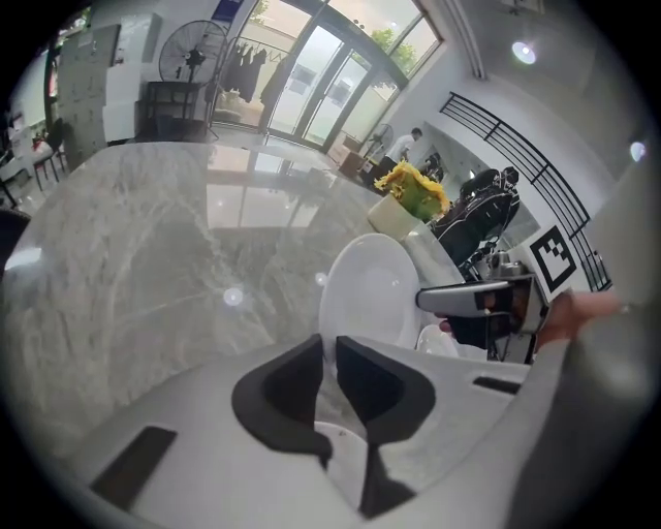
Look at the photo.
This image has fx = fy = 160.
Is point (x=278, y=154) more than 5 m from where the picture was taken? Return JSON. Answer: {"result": false}
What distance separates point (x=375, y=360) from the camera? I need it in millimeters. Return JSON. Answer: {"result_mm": 71}
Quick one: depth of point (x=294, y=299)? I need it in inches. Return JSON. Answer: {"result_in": 6.1}
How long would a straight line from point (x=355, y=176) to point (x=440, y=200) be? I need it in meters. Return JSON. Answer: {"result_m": 3.766}
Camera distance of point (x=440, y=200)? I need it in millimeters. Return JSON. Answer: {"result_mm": 293}
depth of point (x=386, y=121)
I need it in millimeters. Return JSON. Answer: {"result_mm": 2929}
